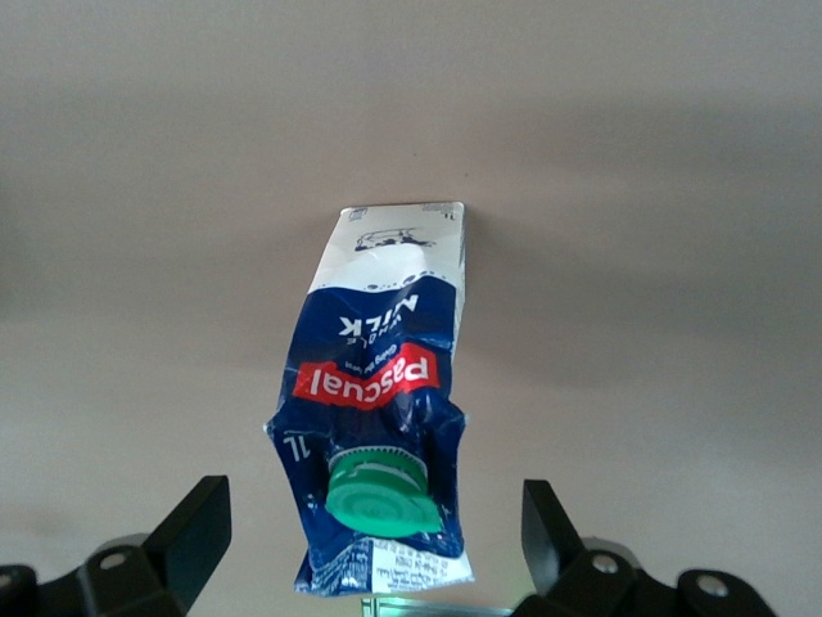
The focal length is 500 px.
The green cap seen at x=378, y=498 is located 0.9 inches from the end effector's fingertips.
